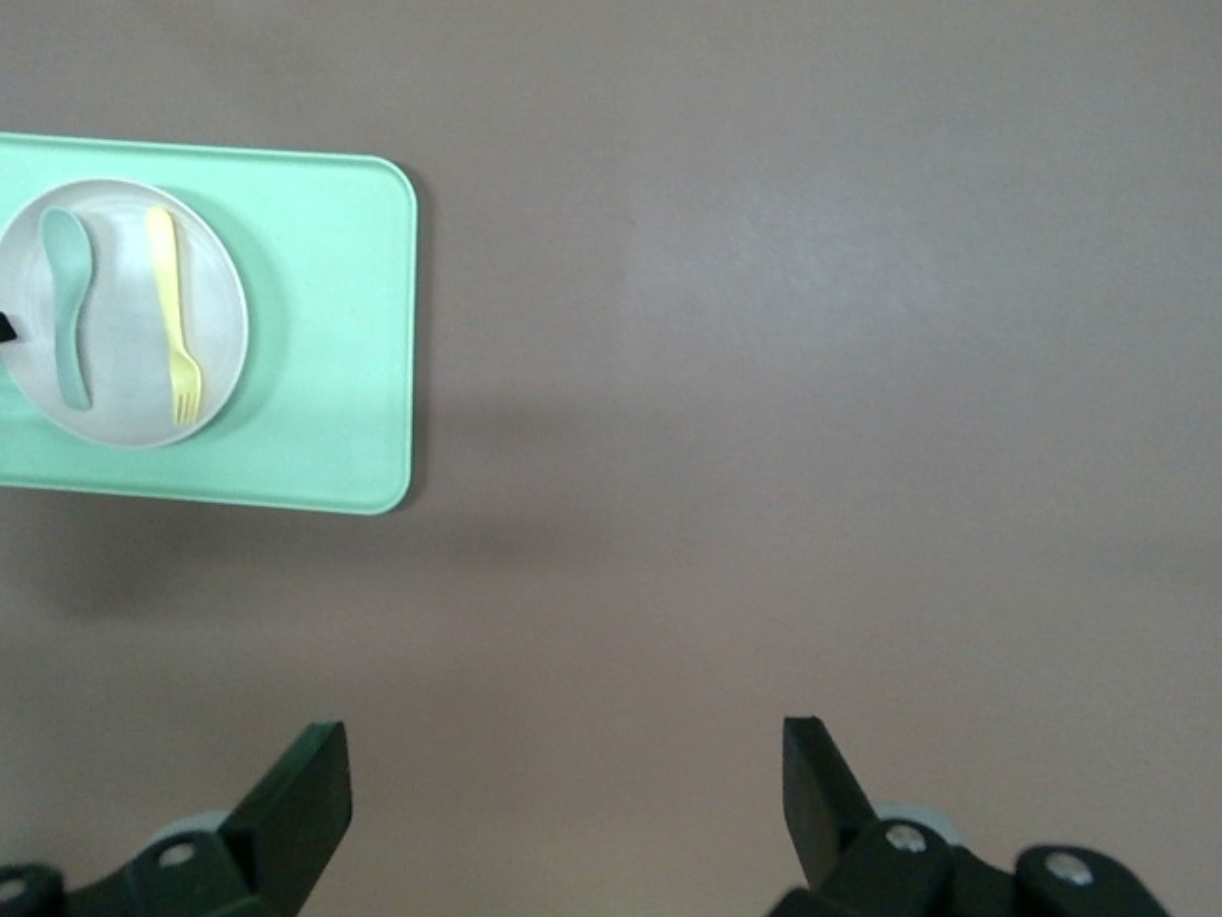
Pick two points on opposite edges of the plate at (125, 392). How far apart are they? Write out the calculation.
True span ≈ 19.9 cm
Opposite edges: (124, 182), (124, 447)
Span in the image = 447 - 182 = 265 px
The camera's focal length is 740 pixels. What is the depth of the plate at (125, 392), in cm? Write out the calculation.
Distance from the camera = focal length * true span / span in the image = 740 * 19.9 / 265 = 55.6 cm
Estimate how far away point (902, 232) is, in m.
0.526
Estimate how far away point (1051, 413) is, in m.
0.540
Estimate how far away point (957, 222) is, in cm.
52.3
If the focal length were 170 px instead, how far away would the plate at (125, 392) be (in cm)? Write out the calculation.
Distance from the camera = focal length * true span / span in the image = 170 * 19.9 / 265 = 12.8 cm
